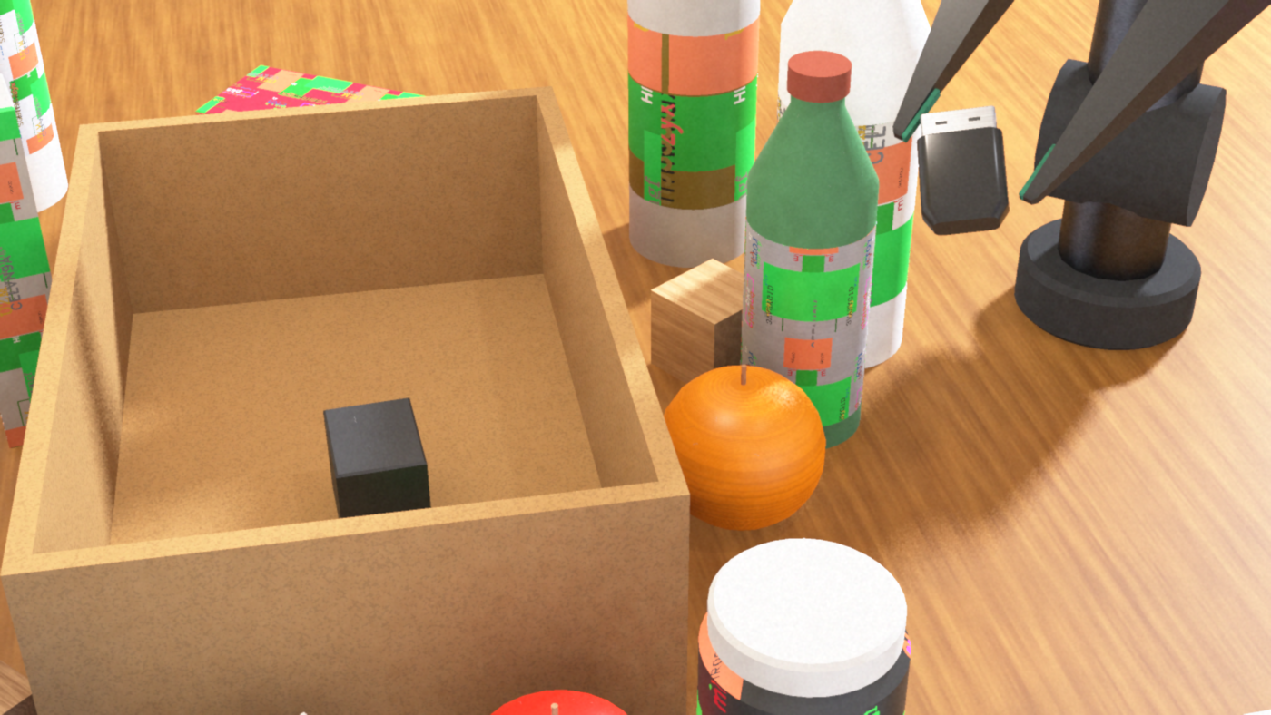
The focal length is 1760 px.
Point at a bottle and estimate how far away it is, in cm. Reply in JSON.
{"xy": [812, 246], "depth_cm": 84.4}
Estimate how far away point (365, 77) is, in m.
1.29
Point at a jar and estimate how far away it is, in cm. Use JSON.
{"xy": [803, 634], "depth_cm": 58.1}
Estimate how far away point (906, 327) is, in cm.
101.0
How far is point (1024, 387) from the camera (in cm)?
95.9
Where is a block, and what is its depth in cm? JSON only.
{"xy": [376, 459], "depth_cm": 82.3}
